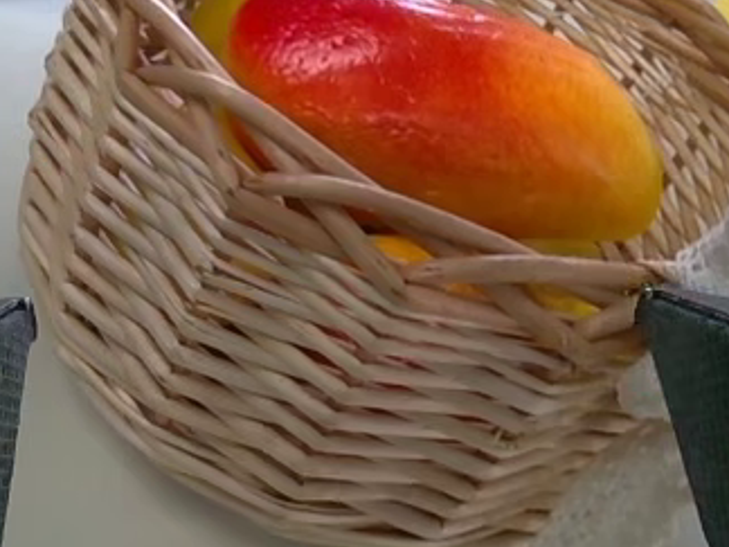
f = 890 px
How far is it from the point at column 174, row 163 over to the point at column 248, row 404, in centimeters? 5.2
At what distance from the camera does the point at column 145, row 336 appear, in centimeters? 19.3
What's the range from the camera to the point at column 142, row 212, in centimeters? 17.9
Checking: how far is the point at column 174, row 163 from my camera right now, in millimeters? 169
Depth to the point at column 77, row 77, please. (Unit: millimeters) 193
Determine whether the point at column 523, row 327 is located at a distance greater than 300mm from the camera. no
